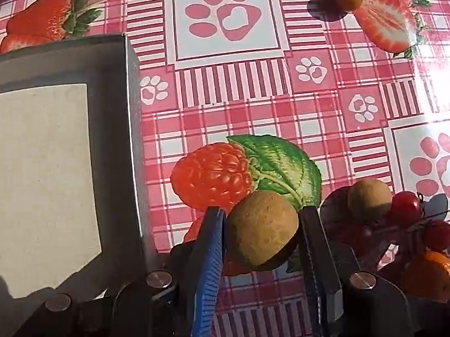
- required jaw opening for the brown round fruit located at column 262, row 230: 24 millimeters
- camera range to the white tray located at column 128, row 139: 153 millimeters
- lens-to-brown round fruit located at column 262, row 230 distance: 107 millimeters
